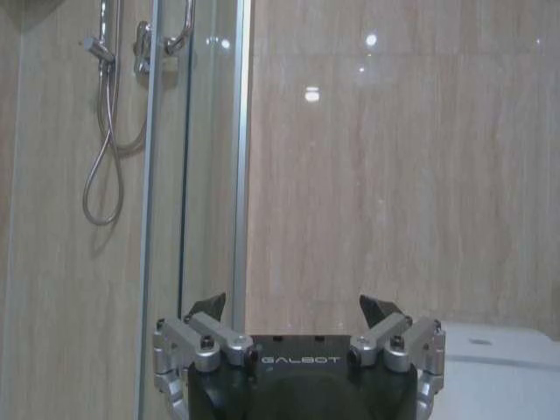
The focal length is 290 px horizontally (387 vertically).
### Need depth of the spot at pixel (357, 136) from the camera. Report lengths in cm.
It's 89.3 cm away.

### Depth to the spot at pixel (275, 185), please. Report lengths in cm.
90.3 cm or so.

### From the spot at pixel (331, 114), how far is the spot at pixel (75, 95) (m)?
approx 0.881 m

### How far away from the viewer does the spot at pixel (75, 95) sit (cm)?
Roughly 98.9 cm.

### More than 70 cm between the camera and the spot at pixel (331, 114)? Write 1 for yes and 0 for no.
1

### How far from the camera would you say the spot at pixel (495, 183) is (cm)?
About 83.3 cm.

